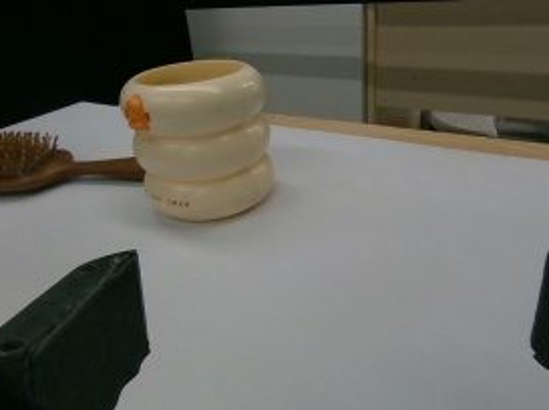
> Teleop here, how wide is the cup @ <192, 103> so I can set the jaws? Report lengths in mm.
93 millimeters
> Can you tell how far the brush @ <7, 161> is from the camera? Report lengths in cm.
39.8 centimeters
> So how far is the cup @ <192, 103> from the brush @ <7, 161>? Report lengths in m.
0.234 meters
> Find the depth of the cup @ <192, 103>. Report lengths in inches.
10.9 inches
